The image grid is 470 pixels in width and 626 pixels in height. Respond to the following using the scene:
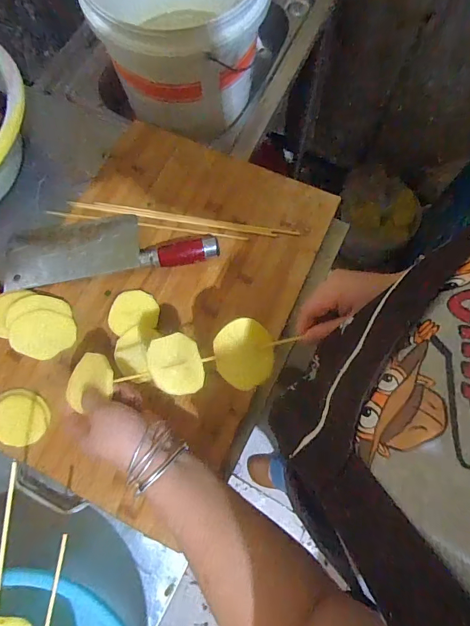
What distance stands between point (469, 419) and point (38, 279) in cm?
52.9

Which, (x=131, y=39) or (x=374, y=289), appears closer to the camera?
(x=374, y=289)

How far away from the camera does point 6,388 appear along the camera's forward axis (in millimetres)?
492

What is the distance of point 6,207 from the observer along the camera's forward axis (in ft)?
2.001

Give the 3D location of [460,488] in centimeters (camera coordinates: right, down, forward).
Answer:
(9.1, 7.1, 15.9)

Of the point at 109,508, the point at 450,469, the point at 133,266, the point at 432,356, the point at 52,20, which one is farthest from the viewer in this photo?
the point at 52,20

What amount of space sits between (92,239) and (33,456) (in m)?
0.293

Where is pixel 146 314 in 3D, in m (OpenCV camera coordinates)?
(-0.116, 0.001, 0.503)

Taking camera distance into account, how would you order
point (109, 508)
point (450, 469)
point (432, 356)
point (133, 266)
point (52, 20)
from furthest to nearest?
point (52, 20)
point (133, 266)
point (109, 508)
point (432, 356)
point (450, 469)

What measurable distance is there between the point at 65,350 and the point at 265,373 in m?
0.281

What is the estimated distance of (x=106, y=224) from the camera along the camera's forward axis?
548 mm

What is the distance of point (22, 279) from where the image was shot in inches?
20.96

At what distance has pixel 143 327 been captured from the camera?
1.646 feet

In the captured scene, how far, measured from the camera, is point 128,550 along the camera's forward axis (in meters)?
0.475

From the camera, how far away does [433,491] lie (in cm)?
16.5

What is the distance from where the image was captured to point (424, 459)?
175 millimetres

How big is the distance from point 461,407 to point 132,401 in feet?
1.035

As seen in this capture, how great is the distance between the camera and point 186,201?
1.856ft

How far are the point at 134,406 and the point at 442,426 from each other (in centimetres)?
30.4

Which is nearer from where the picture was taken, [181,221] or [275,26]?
[181,221]

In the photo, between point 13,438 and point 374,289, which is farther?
point 13,438

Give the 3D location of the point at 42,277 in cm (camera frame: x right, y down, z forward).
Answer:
(-27.0, -5.0, 53.2)

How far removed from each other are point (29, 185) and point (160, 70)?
29.0cm
